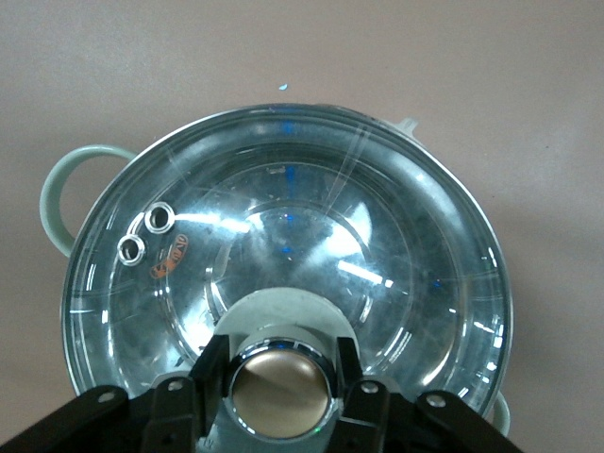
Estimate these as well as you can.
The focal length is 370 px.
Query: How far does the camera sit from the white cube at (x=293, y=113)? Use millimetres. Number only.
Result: White cube not found
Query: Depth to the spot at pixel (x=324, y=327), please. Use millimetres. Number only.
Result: 165
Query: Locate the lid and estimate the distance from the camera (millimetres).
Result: (x=283, y=218), 292 mm
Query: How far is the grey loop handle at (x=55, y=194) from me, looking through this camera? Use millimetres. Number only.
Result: 200
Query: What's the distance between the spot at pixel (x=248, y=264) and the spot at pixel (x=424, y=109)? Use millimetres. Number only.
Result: 198
